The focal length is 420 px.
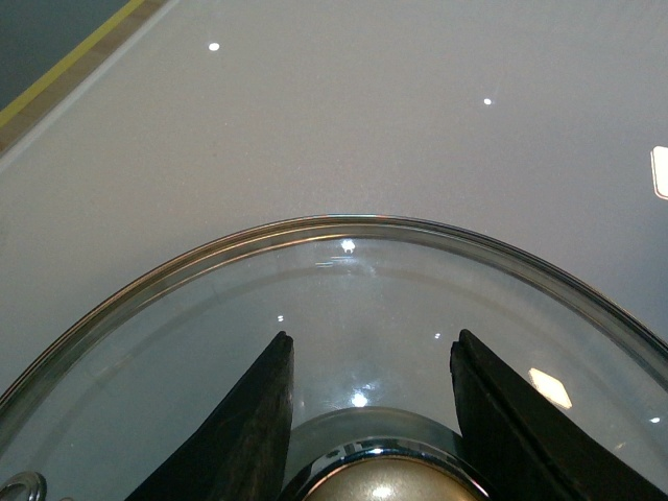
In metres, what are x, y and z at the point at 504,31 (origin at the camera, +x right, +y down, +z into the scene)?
(0.120, -0.157, 0.288)

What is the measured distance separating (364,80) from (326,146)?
63 mm

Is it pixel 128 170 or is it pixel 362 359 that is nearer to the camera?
pixel 362 359

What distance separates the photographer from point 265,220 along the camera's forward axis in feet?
0.647

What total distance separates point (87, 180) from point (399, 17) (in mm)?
233

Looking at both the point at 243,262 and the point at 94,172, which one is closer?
the point at 243,262

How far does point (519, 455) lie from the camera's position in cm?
6.9

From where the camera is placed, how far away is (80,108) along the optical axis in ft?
0.779

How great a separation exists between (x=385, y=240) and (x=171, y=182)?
0.113 meters

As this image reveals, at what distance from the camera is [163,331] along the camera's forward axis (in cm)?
15.7

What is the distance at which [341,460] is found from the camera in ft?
0.235

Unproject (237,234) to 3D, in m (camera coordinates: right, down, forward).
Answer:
(-0.038, -0.009, 0.166)

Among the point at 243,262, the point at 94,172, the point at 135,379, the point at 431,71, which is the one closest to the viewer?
the point at 135,379

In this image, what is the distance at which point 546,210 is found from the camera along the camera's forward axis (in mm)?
204

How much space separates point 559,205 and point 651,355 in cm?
8.9

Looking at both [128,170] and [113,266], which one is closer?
[113,266]

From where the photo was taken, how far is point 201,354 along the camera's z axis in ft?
0.519

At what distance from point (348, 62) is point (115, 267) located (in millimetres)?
187

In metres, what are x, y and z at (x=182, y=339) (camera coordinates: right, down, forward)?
(-0.057, 0.031, 0.158)

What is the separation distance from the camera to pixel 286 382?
0.284 ft

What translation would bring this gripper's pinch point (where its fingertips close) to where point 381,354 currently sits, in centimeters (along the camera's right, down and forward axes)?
(1.0, 1.6, 5.8)

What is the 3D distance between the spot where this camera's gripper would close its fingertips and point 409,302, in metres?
0.069

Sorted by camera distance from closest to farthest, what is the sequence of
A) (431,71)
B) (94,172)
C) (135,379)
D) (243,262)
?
1. (135,379)
2. (243,262)
3. (94,172)
4. (431,71)

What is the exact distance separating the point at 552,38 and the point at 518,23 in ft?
0.088

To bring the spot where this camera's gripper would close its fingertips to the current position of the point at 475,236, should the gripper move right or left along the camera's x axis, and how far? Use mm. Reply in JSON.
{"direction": "right", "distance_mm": 47}

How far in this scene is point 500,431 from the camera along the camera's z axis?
0.075 metres

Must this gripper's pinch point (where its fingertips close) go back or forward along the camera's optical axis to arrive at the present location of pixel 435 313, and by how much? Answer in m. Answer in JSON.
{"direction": "forward", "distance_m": 0.062}
